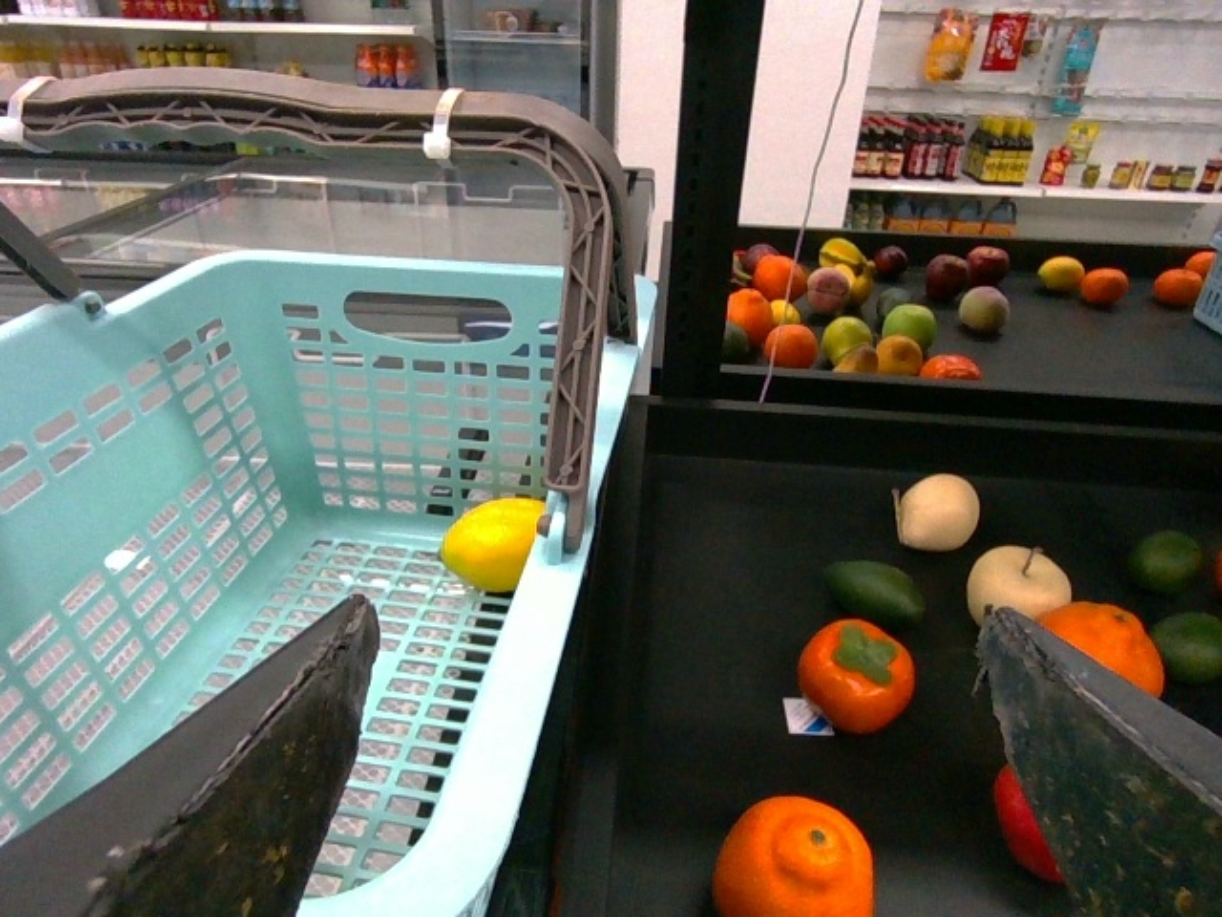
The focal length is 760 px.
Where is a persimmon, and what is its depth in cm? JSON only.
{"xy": [856, 673], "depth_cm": 57.2}
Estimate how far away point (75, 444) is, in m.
0.353
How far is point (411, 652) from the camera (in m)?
0.437
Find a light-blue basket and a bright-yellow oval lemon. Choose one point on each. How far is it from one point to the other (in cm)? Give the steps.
Light-blue basket: pixel (230, 478), depth ≈ 46.2 cm
Bright-yellow oval lemon: pixel (493, 543), depth ≈ 45.1 cm
Offset in the image plane ≈ 16.7 cm
Depth offset = 46.2 − 45.1 = 1.1 cm
Distance = √(offset in the image plane² + depth offset²) = √(16.7² + 1.1²) = 16.7 cm
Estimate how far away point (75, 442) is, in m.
0.353
